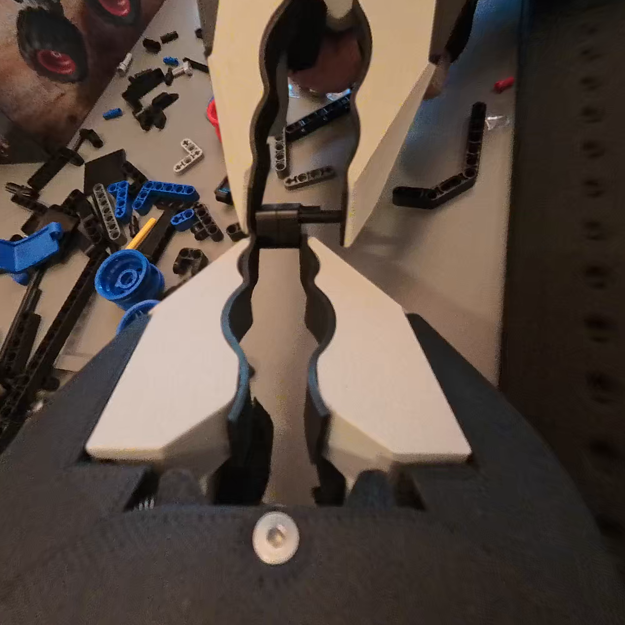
So how far away from us is the spot at column 119, row 381 in this picture? Tell me briefly.

Its depth is about 7.4cm.

So how far away from us is the spot at column 475, row 157 in this picture? Tell me briefly.

Its depth is about 19.7cm.

So how far away from us is the spot at column 28, row 209 in this picture? Tell me briefly.

Its depth is about 24.0cm.

So how far away from us is the spot at column 322, row 69 in this picture? Tell me briefly.

Its depth is about 16.5cm.

